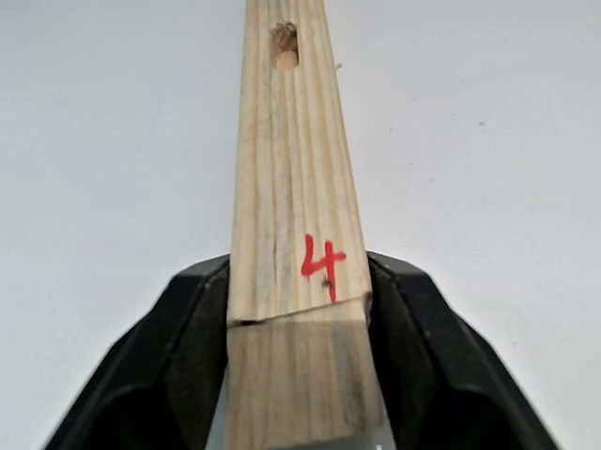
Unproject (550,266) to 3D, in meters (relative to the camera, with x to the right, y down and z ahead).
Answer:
(0.080, 0.008, 0.091)

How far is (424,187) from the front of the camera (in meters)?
0.11

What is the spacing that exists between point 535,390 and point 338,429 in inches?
2.18

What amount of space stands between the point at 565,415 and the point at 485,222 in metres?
0.06

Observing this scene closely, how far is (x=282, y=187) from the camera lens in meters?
0.09

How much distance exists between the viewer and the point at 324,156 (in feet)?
0.31

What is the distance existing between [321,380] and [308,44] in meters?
0.12

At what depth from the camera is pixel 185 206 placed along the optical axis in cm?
11.1

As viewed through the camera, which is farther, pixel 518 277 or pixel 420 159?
pixel 420 159

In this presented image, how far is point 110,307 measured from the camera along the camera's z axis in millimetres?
94

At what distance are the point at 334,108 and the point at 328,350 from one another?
0.08 meters

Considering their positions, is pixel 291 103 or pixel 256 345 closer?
pixel 256 345

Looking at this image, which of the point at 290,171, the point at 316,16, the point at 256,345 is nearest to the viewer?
the point at 256,345

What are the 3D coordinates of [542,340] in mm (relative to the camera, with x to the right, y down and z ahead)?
(69, 28, 81)

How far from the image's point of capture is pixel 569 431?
2.78 inches

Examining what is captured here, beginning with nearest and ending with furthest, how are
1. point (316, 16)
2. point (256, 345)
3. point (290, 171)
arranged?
1. point (256, 345)
2. point (290, 171)
3. point (316, 16)

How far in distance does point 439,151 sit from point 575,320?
7.1cm

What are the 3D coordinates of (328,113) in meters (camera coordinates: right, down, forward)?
(0.010, -0.046, 0.102)

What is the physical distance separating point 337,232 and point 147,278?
67mm

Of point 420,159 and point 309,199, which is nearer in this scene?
point 309,199

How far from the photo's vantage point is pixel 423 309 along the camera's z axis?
0.06 metres

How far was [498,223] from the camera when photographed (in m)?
0.10

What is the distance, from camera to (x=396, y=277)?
7.3 cm
